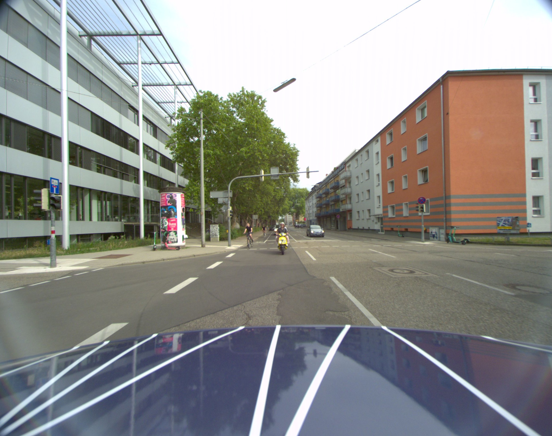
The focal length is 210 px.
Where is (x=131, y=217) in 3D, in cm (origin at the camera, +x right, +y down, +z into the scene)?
(-1885, -6, 2717)

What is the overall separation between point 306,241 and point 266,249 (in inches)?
338

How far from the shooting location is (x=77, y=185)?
727 inches

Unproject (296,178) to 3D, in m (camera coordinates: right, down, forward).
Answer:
(3.03, -5.62, 29.94)

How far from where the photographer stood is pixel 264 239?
24.0 m

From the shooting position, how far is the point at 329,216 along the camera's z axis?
50.2 metres

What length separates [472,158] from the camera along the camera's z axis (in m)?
14.8

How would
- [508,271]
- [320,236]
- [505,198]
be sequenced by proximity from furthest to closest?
[320,236], [505,198], [508,271]

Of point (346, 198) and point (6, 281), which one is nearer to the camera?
point (6, 281)

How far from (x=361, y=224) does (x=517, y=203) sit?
55.4ft

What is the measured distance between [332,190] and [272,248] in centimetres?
3425

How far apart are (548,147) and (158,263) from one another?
26.9m

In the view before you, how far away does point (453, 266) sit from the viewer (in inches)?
310

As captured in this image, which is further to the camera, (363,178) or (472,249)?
(363,178)

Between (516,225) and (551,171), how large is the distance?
24.6 feet

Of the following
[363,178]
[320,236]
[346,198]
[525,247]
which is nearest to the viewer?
[525,247]

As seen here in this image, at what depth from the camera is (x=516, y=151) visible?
14775mm

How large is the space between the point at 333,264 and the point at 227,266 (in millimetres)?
4505

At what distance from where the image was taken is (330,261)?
9.29 meters

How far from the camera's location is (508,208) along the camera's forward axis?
14.7 meters

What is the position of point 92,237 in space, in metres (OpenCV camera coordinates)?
(-17.58, 1.87, 19.90)

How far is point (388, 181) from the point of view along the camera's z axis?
23.2m

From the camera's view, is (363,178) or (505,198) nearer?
(505,198)
